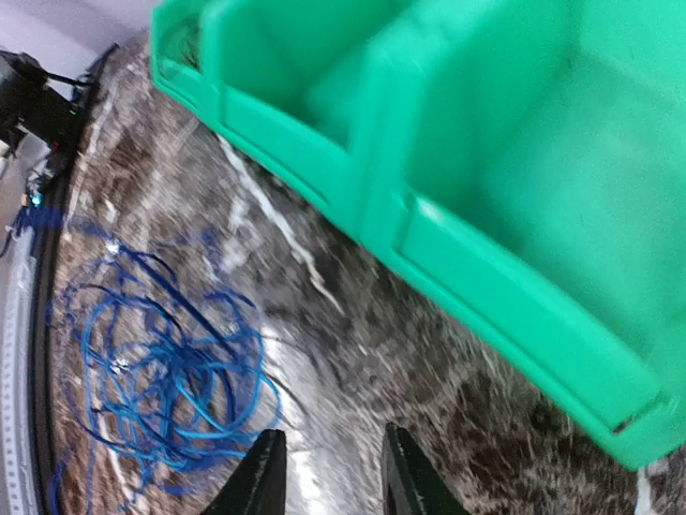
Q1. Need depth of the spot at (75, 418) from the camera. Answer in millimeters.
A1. approx. 196 mm

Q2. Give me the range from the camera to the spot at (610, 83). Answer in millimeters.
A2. approx. 137 mm

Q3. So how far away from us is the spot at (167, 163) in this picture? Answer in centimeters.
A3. approx. 24.7 cm

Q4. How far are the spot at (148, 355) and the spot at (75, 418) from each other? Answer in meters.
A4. approx. 0.093 m

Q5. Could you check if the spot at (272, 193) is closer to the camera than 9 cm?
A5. no

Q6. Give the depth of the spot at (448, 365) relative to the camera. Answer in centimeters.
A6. approx. 13.0 cm

